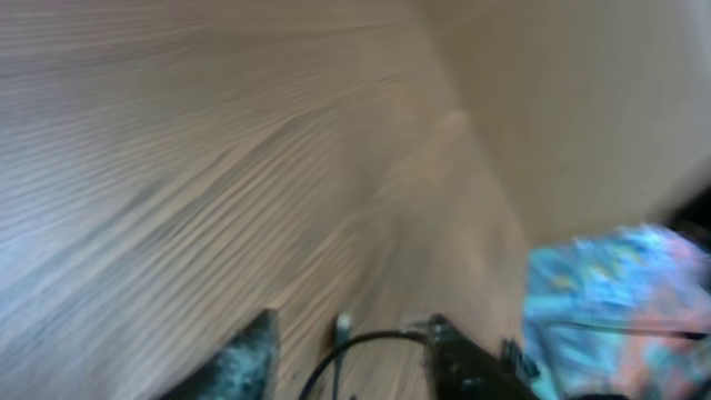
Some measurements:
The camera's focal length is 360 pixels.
Along the camera's viewing axis, point (350,318) is 35 cm out.
Along the camera's viewing axis, the small plug at (341,326) is 34 cm out.
Along the camera's viewing axis, point (281,131) is 36 cm out.
